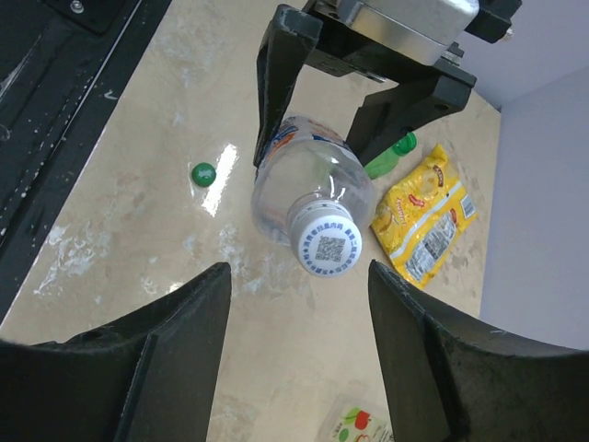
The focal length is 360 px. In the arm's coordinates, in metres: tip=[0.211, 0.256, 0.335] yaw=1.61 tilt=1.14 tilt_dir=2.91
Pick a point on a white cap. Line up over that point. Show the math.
White cap: at (326, 239)
Spot straight below the gripper: (162, 286)
Error right in the image ≈ 0.012 m
Error up in the image ≈ 0.013 m
Image right, in the arm's axes = (cos(yaw), sin(yaw)) = (cos(1.61), sin(1.61)) = (-0.039, 0.999)
Image up, in the arm's axes = (-sin(yaw), cos(yaw)) = (-0.999, -0.039)
Move = error right × image right + error up × image up = 0.012 × (-0.039, 0.999) + 0.013 × (-0.999, -0.039) = (-0.013, 0.011) m
Goal = tip + move = (0.211, 0.256) + (-0.013, 0.011) = (0.198, 0.267) m
Distance to move = √((-0.013)² + 0.011²) = 0.017 m
Lined up already (within 0.02 m)? 0.017 < 0.02, so yes
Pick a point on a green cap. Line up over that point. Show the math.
Green cap: at (203, 174)
Spot straight below the gripper: (162, 286)
Error right in the image ≈ 0.038 m
Error up in the image ≈ 0.142 m
Image right, in the arm's axes = (cos(yaw), sin(yaw)) = (cos(1.61), sin(1.61)) = (-0.039, 0.999)
Image up, in the arm's axes = (-sin(yaw), cos(yaw)) = (-0.999, -0.039)
Move = error right × image right + error up × image up = 0.038 × (-0.039, 0.999) + 0.142 × (-0.999, -0.039) = (-0.143, 0.032) m
Goal = tip + move = (0.211, 0.256) + (-0.143, 0.032) = (0.068, 0.288) m
Distance to move = √((-0.143)² + 0.032²) = 0.147 m
Lined up already (within 0.02 m)? 0.147 ≥ 0.02, so no
